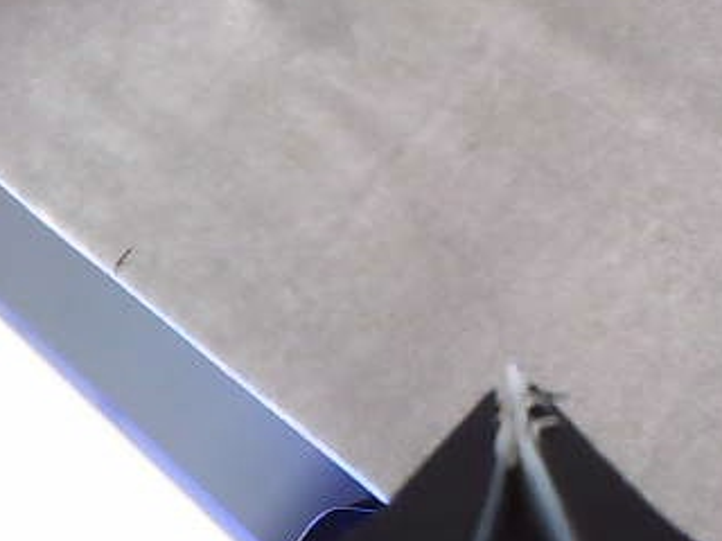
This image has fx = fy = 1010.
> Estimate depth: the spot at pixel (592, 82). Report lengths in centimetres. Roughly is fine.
roughly 37 centimeters
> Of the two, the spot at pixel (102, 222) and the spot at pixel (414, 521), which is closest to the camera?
the spot at pixel (414, 521)
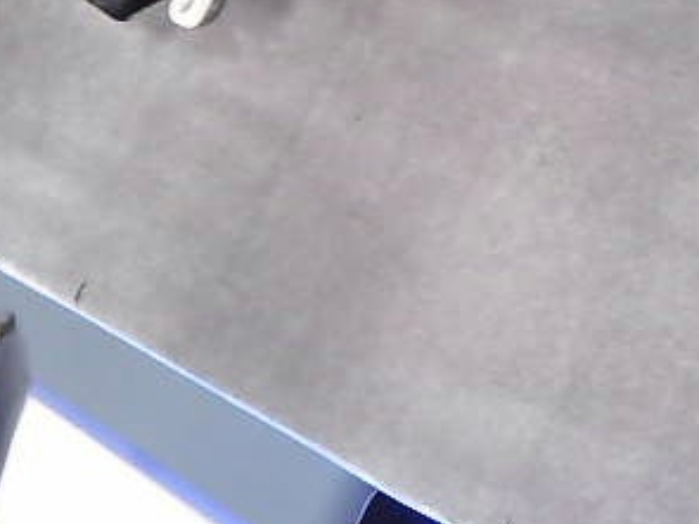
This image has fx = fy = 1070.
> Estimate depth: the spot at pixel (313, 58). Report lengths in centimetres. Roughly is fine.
roughly 44 centimeters
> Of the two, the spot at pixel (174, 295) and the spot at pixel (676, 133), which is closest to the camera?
the spot at pixel (676, 133)
